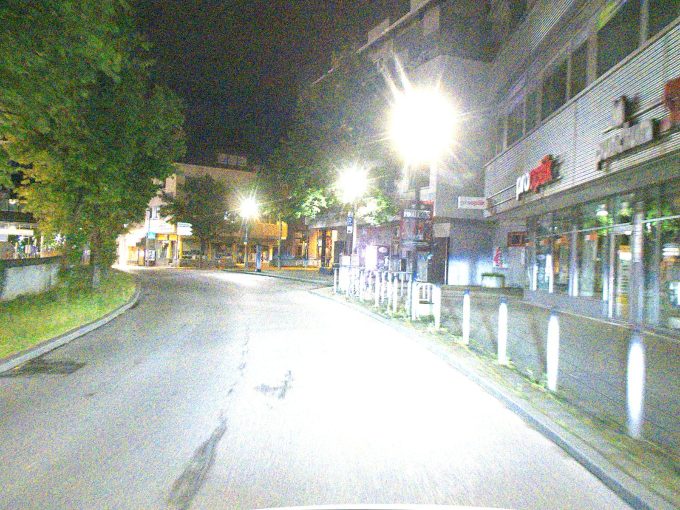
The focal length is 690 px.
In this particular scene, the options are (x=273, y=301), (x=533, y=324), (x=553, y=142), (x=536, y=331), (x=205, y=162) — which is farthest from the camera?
(x=205, y=162)

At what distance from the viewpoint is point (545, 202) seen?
19.8 m

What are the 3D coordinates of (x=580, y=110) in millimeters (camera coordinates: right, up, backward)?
(5359, 3072, -15157)

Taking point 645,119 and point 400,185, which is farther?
point 400,185

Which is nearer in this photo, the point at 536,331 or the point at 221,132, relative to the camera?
the point at 536,331

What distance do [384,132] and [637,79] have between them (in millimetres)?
22084

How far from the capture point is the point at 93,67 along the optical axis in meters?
10.0

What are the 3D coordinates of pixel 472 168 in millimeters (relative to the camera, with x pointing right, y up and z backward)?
(6753, 4183, -34698)

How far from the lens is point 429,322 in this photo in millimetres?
14876

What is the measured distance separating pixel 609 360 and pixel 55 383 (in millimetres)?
7476

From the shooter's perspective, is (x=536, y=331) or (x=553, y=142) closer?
(x=536, y=331)

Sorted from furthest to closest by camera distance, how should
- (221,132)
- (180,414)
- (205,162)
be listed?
(221,132)
(205,162)
(180,414)

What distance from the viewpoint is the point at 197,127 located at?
7248 centimetres

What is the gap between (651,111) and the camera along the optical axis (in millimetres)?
11387

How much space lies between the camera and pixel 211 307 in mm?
19621

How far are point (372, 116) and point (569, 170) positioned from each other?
1808 centimetres

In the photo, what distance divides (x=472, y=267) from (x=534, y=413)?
1134 inches

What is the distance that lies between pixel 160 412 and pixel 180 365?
9.02ft

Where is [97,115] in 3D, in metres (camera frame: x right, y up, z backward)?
(-5.82, 3.19, -16.60)

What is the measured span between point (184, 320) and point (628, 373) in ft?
33.0

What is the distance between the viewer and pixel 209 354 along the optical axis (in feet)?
35.2

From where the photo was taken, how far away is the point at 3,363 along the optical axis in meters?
9.03

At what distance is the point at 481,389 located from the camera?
8.09 m
